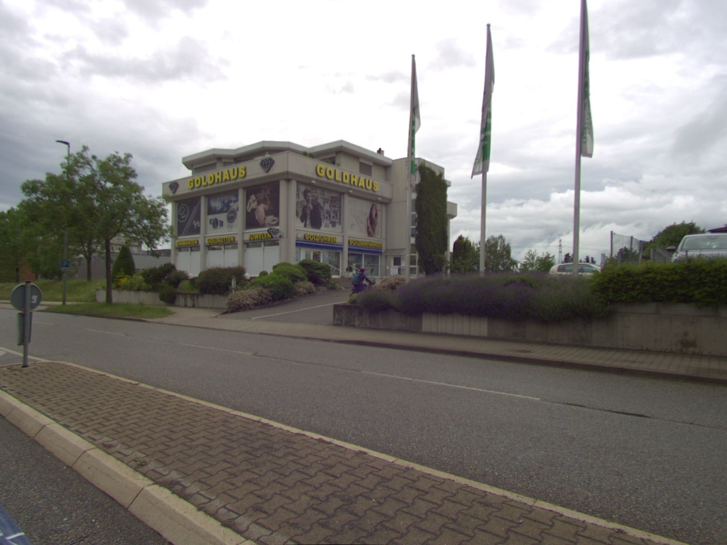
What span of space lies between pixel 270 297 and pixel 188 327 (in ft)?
21.4

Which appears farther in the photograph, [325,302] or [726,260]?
[325,302]

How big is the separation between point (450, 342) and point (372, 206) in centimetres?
3087

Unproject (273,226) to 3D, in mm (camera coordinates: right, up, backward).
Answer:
(-6734, 3316, -33635)

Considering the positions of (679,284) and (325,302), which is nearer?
(679,284)

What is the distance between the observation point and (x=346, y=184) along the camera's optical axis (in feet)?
121

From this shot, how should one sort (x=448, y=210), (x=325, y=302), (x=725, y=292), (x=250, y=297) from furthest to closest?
1. (x=448, y=210)
2. (x=325, y=302)
3. (x=250, y=297)
4. (x=725, y=292)

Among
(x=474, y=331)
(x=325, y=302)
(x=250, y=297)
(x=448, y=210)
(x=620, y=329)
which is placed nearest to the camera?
(x=620, y=329)

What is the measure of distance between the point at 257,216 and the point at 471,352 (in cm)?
2743

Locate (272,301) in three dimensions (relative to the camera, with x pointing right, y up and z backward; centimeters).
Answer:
(-474, -148, -2342)

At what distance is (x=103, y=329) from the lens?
1548 cm

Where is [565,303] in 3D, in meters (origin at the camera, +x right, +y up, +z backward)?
(4.70, -0.70, -10.84)

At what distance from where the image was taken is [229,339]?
1270cm

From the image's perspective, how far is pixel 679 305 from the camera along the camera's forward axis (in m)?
9.87

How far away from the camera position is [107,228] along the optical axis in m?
25.0

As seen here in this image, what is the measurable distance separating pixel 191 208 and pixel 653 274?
3795cm

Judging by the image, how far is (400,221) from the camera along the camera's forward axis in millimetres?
41929

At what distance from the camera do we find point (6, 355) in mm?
9221

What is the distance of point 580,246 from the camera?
39.1ft

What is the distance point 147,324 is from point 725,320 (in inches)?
738

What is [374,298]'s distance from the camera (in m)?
14.2

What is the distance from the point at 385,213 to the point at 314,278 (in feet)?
52.1

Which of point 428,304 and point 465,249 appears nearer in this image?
point 428,304
